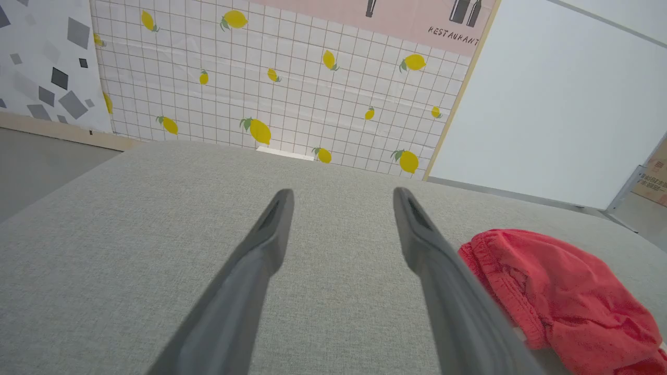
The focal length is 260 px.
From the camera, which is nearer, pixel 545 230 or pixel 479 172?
pixel 545 230

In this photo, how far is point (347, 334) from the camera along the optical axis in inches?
8.09

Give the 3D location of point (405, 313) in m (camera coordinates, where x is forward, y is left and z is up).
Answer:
(0.230, -0.067, -0.125)

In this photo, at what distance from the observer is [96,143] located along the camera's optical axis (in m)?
0.997

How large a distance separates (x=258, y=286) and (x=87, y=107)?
127.0 cm

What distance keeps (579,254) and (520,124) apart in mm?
1069

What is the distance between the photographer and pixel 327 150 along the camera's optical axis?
99.0cm

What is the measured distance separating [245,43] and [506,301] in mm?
914

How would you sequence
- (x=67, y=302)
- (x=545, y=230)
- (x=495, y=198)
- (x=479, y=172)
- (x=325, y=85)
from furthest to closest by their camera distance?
(x=479, y=172) → (x=325, y=85) → (x=495, y=198) → (x=545, y=230) → (x=67, y=302)

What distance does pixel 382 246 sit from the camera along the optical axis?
0.976 feet

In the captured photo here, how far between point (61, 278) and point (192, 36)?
837 mm

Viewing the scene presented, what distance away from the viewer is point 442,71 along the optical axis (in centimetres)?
84.7

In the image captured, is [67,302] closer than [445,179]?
Yes

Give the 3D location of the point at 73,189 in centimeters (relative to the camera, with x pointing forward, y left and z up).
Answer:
(30.3, 32.3, -1.6)

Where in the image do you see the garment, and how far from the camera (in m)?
(568, 297), 0.206 m

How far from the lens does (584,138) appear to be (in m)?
1.104

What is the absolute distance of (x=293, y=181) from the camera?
389mm

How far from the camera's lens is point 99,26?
78.1cm
